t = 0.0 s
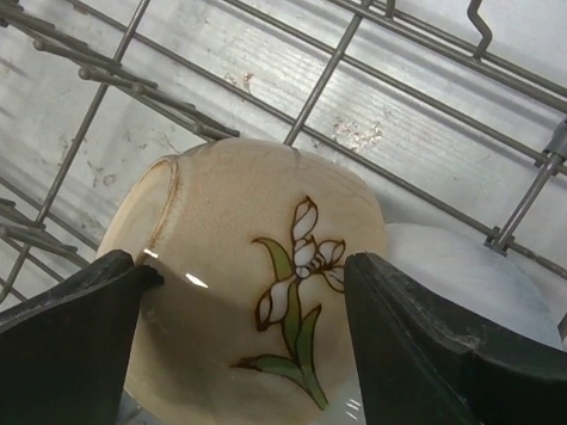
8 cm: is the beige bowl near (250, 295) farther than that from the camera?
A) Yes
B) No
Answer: A
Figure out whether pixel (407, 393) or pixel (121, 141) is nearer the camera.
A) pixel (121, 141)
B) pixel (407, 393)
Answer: B
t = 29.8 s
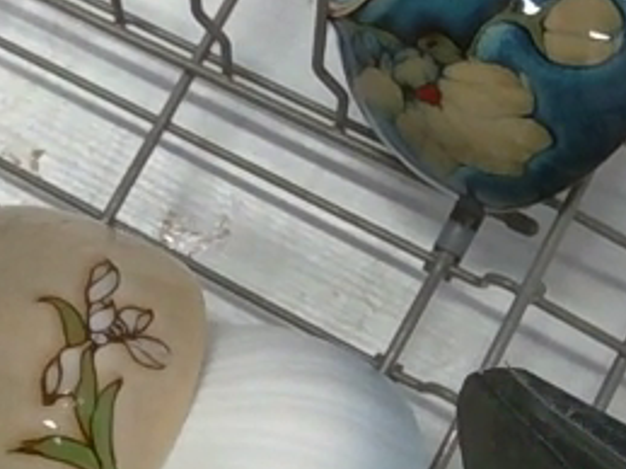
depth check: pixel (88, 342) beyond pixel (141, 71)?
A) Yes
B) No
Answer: B
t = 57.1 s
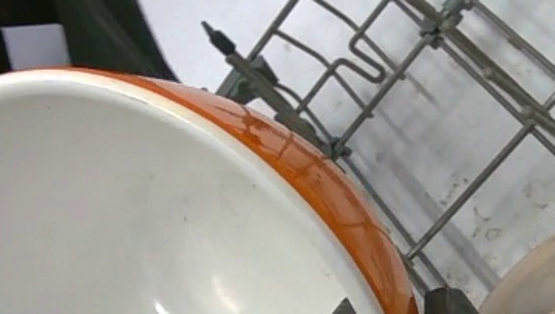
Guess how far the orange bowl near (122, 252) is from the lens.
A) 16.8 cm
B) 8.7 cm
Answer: A
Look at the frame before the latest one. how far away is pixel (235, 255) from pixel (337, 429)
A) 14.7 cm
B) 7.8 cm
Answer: A
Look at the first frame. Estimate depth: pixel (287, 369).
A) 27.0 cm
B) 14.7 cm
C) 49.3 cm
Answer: B
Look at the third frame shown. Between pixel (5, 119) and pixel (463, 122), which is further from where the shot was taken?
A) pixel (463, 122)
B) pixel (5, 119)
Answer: A
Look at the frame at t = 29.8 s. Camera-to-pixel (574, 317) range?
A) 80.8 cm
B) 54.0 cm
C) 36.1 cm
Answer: C
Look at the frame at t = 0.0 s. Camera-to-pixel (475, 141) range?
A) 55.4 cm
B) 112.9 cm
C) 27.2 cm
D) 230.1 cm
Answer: C
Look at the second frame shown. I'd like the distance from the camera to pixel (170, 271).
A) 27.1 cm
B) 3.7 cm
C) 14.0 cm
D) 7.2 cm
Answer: A
